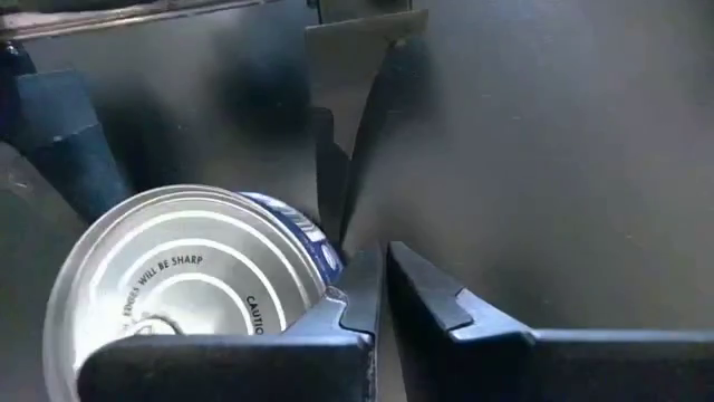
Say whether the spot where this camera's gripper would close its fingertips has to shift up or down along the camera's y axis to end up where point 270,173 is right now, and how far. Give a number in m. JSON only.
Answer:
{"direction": "up", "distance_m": 0.030}

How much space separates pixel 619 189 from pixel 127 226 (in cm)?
17.3

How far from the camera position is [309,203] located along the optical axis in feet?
0.47

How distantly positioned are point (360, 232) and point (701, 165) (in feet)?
0.42

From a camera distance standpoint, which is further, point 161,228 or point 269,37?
point 269,37

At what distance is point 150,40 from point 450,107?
0.435 ft

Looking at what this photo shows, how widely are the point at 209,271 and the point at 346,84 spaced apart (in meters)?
0.07

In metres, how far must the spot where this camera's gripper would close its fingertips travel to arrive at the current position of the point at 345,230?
0.04

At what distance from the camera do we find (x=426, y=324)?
69mm

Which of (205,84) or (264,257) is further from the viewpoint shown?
(205,84)

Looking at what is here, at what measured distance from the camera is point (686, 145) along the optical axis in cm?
13.4

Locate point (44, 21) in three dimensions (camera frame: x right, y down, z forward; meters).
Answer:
(-0.083, -0.048, 0.096)

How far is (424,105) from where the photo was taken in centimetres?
14.4

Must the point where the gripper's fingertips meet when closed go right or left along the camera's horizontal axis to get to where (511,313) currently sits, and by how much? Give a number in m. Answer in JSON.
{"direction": "right", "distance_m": 0.047}

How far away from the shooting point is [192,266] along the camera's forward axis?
114mm

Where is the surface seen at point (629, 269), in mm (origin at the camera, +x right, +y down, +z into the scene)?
(100, 25, 131)

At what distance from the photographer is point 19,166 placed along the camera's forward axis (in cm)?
15.3

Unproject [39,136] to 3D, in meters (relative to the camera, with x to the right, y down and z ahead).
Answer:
(-0.086, -0.017, 0.098)

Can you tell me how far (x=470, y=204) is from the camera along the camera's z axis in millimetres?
138

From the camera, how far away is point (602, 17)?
0.14m

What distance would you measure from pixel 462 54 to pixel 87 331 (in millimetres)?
167

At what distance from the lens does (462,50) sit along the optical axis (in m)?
0.14

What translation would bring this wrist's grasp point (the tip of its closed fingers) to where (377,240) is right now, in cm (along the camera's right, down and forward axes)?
(-0.2, -0.3, 3.1)

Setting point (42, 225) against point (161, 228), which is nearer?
point (161, 228)

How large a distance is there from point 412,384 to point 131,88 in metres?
0.16
